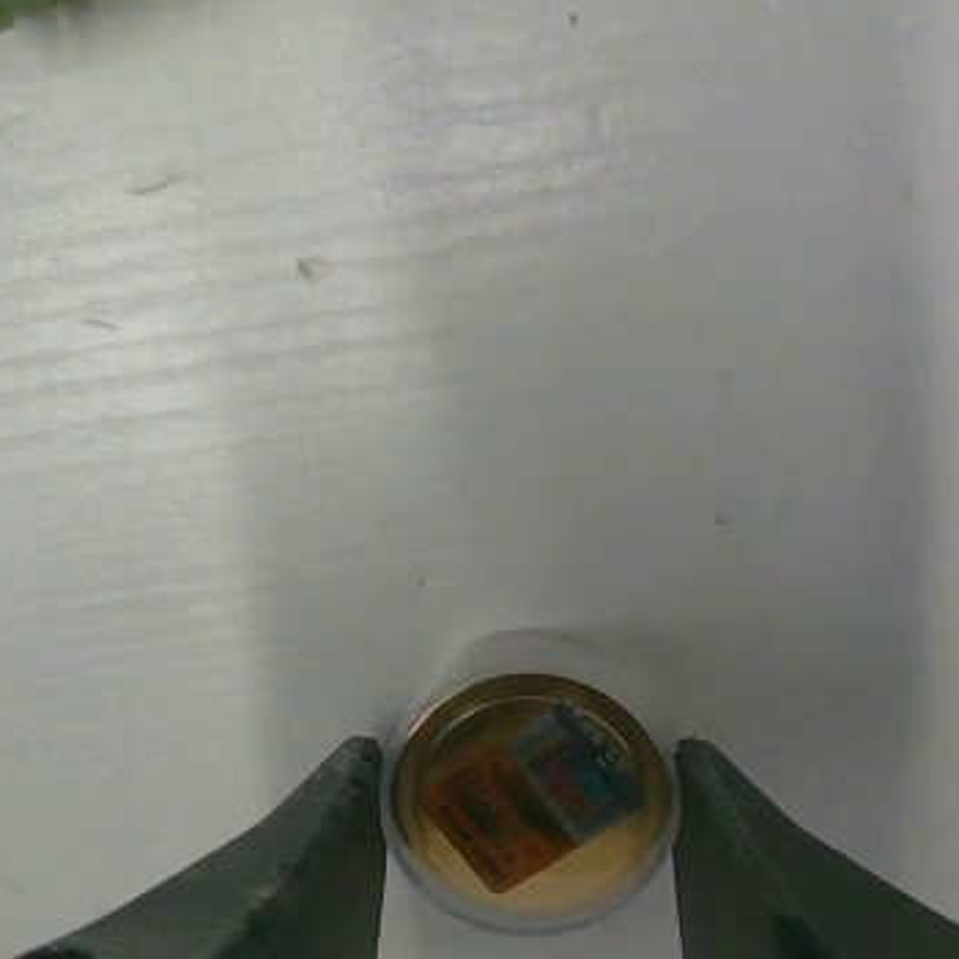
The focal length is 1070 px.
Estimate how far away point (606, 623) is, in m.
0.14
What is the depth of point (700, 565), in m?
0.14
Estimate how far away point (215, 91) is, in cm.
12.7
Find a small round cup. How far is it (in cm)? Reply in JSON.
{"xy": [530, 787], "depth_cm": 13.7}
